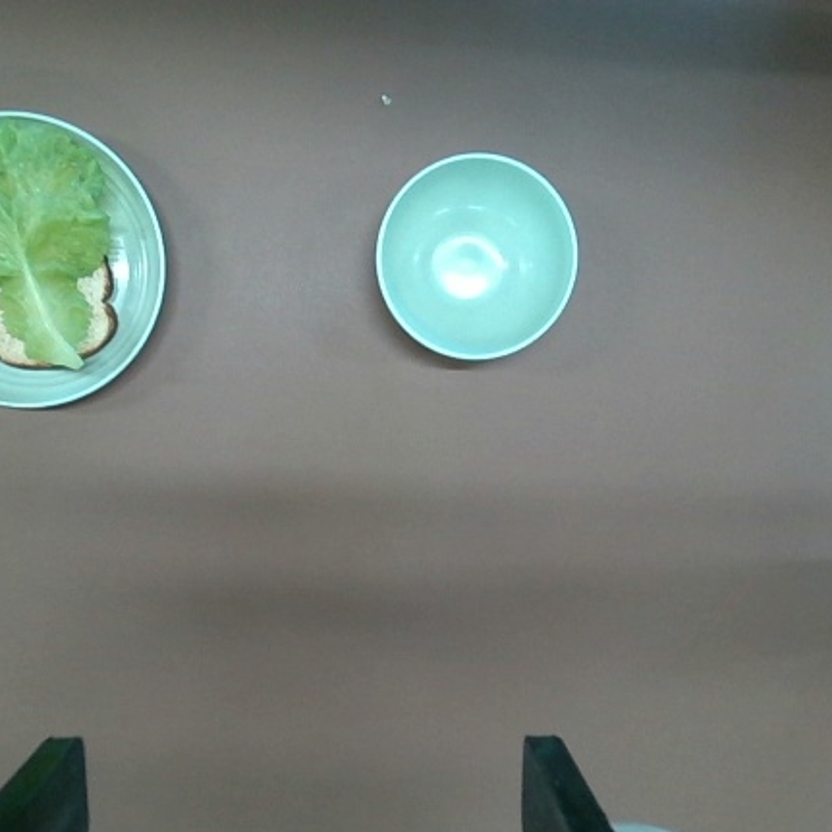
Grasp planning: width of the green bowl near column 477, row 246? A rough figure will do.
around 134 mm
